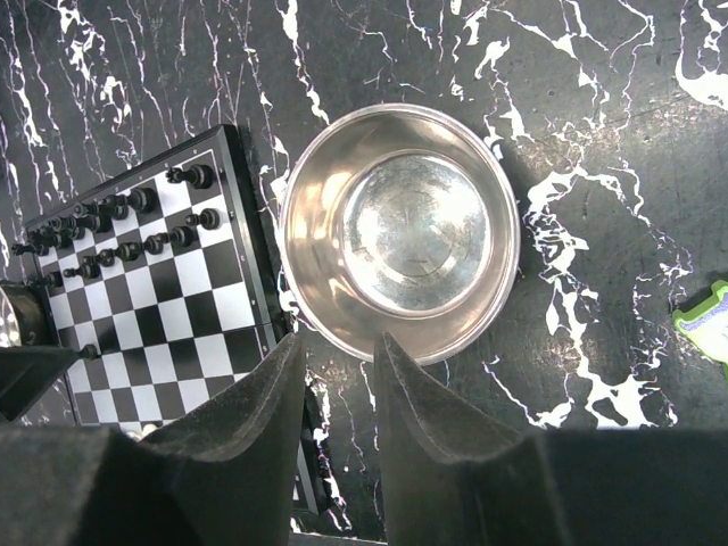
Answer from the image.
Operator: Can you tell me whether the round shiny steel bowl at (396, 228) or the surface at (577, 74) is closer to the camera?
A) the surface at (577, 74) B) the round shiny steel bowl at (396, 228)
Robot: A
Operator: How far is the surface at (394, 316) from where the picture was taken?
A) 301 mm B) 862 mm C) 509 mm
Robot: A
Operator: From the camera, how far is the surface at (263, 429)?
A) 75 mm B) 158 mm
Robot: A
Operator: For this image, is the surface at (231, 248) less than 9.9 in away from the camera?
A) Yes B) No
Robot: B
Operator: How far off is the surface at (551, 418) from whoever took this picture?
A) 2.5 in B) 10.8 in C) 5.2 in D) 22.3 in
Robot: B
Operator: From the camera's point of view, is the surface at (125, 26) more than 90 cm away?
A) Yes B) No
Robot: B
